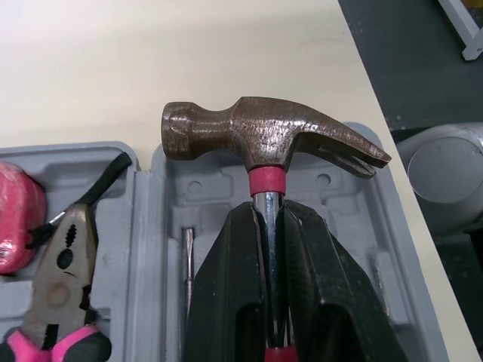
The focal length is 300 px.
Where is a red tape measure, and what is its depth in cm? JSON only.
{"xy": [15, 215], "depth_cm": 14.3}
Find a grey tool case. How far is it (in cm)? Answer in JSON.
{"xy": [204, 188], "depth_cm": 15.7}
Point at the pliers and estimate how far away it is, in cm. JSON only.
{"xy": [64, 278], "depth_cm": 13.5}
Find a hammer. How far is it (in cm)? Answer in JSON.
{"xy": [271, 132], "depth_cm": 9.9}
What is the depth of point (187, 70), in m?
0.20
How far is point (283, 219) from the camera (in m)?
0.09
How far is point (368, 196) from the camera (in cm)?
15.0
